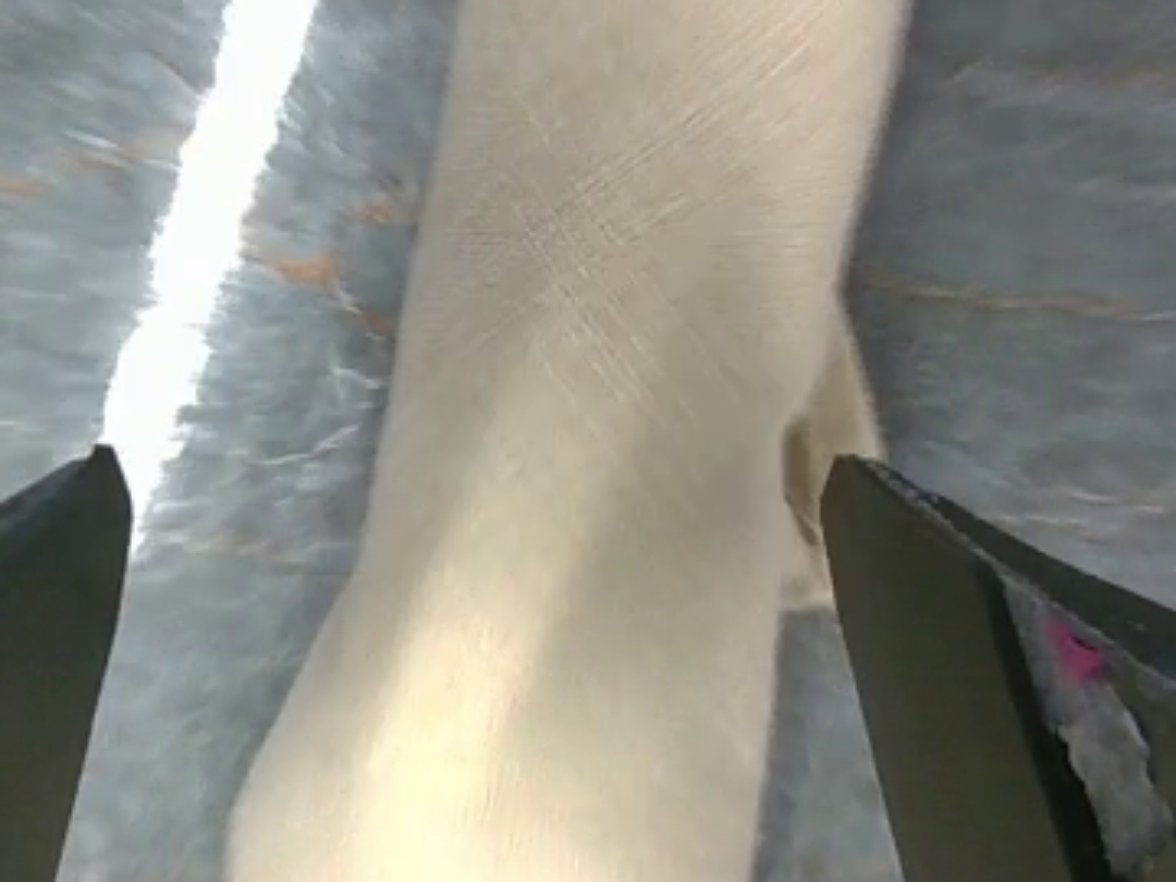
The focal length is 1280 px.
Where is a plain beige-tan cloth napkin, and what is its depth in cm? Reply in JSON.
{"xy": [491, 834], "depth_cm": 19.6}
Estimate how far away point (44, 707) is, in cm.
12.0
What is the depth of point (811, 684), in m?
0.207
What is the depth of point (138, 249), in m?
0.203
